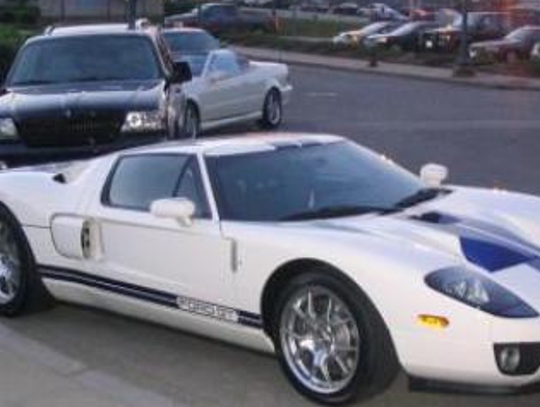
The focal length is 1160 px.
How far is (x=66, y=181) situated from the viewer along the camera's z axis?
289 inches

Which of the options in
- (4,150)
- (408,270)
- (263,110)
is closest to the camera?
(408,270)

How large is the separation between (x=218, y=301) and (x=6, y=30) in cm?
2645

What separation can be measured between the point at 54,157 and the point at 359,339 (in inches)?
299

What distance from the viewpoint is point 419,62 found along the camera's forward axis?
3990 cm

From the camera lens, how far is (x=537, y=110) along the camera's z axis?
23.9m

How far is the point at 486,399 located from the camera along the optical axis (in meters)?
5.72

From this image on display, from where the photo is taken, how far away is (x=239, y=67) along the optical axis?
1798 centimetres

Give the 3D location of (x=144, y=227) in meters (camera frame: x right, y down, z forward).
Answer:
(-0.70, 0.14, 6.53)

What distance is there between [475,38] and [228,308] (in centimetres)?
3996

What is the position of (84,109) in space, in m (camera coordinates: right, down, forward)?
(-1.94, -0.98, 12.38)

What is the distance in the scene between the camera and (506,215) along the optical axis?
20.4 ft

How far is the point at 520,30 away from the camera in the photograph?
40.1 m

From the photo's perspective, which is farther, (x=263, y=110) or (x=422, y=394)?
(x=263, y=110)

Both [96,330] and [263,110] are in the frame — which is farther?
[263,110]

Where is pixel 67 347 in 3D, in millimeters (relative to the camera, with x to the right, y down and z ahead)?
(-1209, 862, 6946)

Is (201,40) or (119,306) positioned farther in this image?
(201,40)

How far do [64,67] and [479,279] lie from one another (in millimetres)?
8982

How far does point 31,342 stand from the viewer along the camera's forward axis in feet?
21.7

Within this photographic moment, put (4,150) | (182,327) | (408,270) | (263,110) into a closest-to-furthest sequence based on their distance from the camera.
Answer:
(408,270), (182,327), (4,150), (263,110)

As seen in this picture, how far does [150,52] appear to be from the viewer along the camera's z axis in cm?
1360

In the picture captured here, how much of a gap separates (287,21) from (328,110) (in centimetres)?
4890

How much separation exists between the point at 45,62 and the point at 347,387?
29.0 feet
